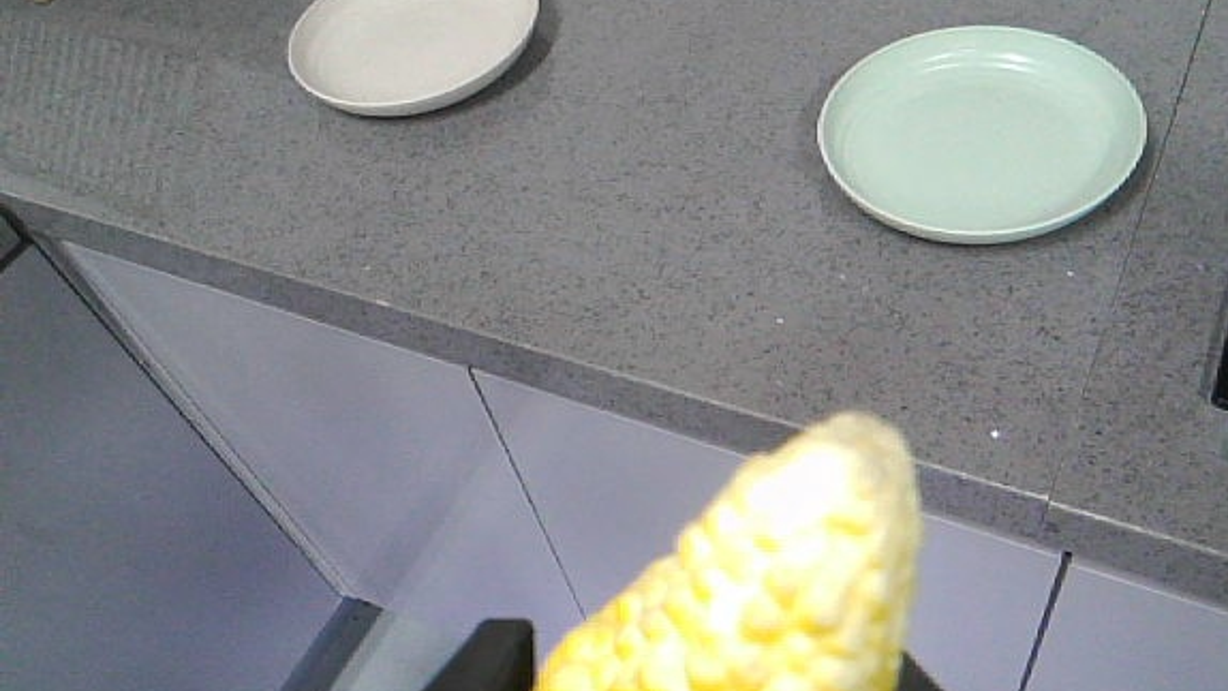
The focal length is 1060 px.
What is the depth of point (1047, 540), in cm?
56.1
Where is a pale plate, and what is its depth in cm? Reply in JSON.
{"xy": [976, 135], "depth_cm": 68.5}
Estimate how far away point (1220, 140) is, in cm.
65.8
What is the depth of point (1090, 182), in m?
0.639
